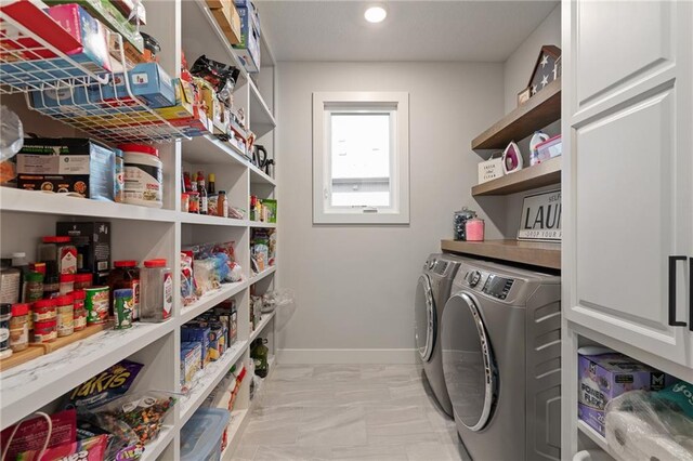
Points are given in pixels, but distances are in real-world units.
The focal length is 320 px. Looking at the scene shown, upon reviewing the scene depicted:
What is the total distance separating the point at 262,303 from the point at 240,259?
696 millimetres

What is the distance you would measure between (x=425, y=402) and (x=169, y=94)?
6.95 ft

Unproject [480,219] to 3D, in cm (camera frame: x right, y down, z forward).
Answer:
(106, -9, 252)

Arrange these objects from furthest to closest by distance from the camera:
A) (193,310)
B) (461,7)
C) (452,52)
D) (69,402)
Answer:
(452,52)
(461,7)
(193,310)
(69,402)

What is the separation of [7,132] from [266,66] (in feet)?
7.56

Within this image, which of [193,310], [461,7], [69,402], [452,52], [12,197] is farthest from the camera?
[452,52]

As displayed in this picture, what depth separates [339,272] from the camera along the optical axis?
2.64 m

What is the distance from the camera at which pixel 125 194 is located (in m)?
0.84

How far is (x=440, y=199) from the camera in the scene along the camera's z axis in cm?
264

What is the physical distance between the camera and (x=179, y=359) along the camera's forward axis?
1.04m

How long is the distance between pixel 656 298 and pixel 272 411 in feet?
6.27

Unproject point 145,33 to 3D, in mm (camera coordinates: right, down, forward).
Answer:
(-636, -625, 1003)

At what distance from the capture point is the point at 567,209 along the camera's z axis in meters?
1.09

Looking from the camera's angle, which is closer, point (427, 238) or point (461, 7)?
point (461, 7)

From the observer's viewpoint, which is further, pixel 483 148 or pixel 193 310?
pixel 483 148

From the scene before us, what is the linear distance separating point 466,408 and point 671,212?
3.54ft

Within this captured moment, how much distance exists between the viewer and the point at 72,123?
0.83 meters

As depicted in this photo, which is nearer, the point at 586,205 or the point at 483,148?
the point at 586,205

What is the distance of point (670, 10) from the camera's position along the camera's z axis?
73cm

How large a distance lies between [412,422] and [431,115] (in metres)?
2.24

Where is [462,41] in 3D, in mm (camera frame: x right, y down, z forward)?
(856, -1389, 2330)

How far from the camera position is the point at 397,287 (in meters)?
2.63

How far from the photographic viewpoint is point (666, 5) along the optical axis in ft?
2.44
